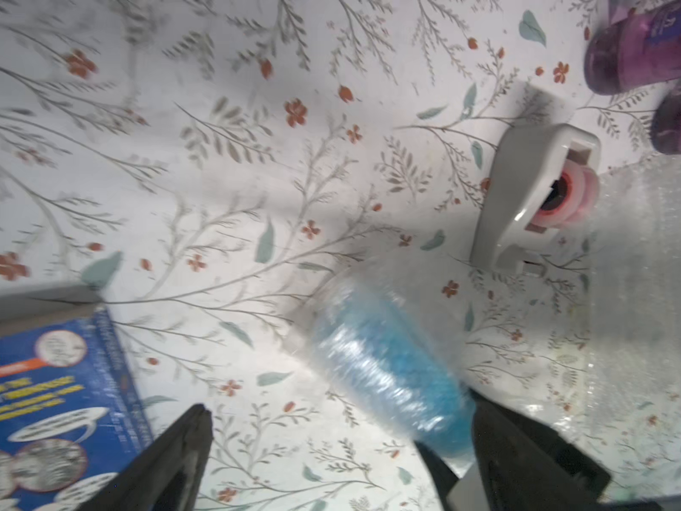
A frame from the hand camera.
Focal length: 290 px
The depth of pixel [237, 268] is 21.7 cm.
The depth of pixel [364, 35] is 20.3 cm.
The depth of pixel [503, 297] is 29.3 cm.
The depth of pixel [666, 123] is 28.1 cm.
The depth of pixel [44, 386] is 17.8 cm.
The depth of pixel [647, 92] is 28.1 cm.
Pixel [273, 314] has a depth from the camera of 23.3 cm.
